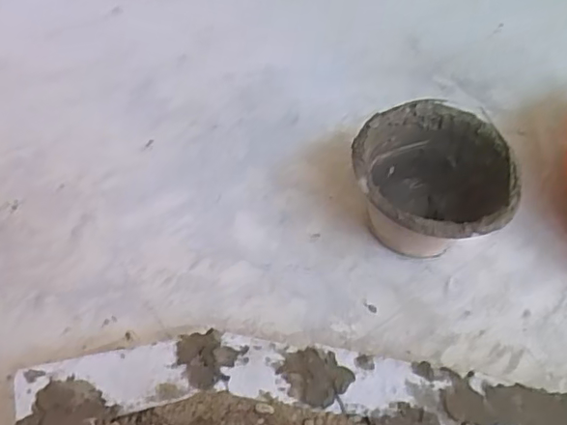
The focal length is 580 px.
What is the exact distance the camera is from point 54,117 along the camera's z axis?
3.621 ft

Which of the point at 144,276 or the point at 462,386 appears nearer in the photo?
the point at 462,386

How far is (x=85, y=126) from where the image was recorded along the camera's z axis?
108.5 cm

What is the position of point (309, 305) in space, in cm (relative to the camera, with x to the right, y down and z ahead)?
(4.0, 14.3, 88.9)

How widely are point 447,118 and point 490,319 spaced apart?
0.33 meters

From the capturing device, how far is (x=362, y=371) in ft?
2.20

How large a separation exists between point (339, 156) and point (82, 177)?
0.46m

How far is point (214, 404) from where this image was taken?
0.65 metres

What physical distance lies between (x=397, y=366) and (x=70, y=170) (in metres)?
0.67

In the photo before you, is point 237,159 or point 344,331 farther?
point 237,159

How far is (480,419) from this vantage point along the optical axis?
0.65 metres

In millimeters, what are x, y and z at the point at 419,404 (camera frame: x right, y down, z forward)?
(154, 217, 655)

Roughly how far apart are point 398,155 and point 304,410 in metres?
0.49

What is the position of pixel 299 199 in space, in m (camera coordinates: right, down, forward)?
(0.028, -0.023, 1.001)

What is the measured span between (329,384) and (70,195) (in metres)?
0.57

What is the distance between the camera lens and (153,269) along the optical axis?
0.90 meters

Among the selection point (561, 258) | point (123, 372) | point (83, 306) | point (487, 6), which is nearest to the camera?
point (123, 372)

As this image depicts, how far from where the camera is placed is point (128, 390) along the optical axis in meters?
0.65

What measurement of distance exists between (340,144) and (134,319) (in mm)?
476

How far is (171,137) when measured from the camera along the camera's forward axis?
1062 mm

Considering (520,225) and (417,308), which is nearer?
(417,308)

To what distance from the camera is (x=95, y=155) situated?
1053 mm

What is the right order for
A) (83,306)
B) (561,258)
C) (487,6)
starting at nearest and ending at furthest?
(83,306) → (561,258) → (487,6)
